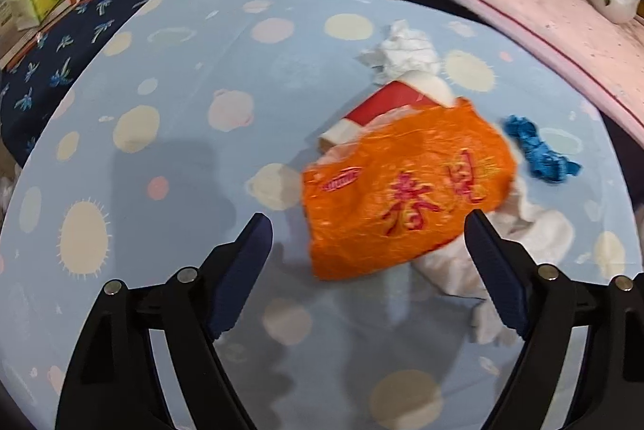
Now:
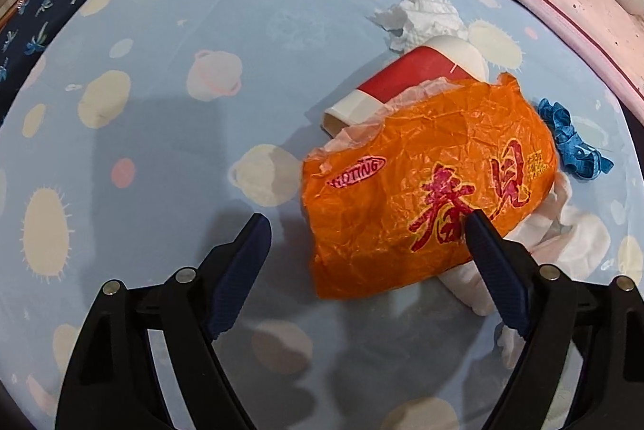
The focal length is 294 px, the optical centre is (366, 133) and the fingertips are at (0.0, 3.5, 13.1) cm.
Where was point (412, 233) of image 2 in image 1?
[383, 222]
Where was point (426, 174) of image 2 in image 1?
[392, 177]
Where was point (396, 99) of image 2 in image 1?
[371, 123]
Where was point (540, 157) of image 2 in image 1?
[492, 162]
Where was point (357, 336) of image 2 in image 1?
[348, 310]
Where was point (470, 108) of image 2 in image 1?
[427, 127]
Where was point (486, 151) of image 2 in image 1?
[440, 159]
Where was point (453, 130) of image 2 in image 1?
[413, 144]
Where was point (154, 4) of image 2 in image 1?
[172, 47]
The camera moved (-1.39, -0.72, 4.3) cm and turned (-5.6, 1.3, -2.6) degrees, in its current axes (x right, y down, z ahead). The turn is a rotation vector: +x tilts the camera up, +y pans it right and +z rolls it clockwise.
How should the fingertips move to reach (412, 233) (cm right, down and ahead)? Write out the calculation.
Same point in image 1: (383, 222)
Lens distortion: small
Without the rotation = (383, 222) rotated by (5.6, -1.3, 2.6) degrees = (373, 192)
Parallax in y = 192 − 233 = -41 px
Pixels from centre = 192 − 133 = 59 px
Depth = (focal length × move down − pixels from centre × move ahead) ÷ parallax = (294 × (-0.72) − 59 × 4.3) ÷ (-41) = (-211.68 − 253.7) ÷ (-41) = -465.38 ÷ (-41) = 11.4 cm
Right of the camera ≈ 1.9 cm
Down from the camera ≈ 4.1 cm
Offset = (right, down, depth) − fingertips = (1.9, 4.1, 11.4) − (0.0, 3.5, 13.1) = (1.9, 0.6, -1.7) cm
If I closed now, would that point be between the fingertips? yes
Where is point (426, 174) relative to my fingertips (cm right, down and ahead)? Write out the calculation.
Same point in image 1: (392, 177)
Lens distortion: small
Without the rotation = (392, 177) rotated by (5.6, -1.3, 2.6) degrees = (384, 149)
Parallax in x = 384 − 426 = -42 px
Pixels from centre = 384 − 366 = 18 px
Depth = (focal length × move right − pixels from centre × move ahead) ÷ parallax = (294 × (-1.39) − 18 × 4.3) ÷ (-42) = (-408.66 − 77.4) ÷ (-42) = -486.06 ÷ (-42) = 11.6 cm
Right of the camera = (x − centre x) × depth ÷ focal length = (426 − 366) × 11.6 ÷ 294 = 2.4 cm
Down from the camera = (y − centre y) × depth ÷ focal length = (174 − 133) × 11.6 ÷ 294 = 1.6 cm
Offset = (right, down, depth) − fingertips = (2.4, 1.6, 11.6) − (0.0, 3.5, 13.1) = (2.4, -1.9, -1.5) cm
If I closed now, would that point be between the fingertips? no
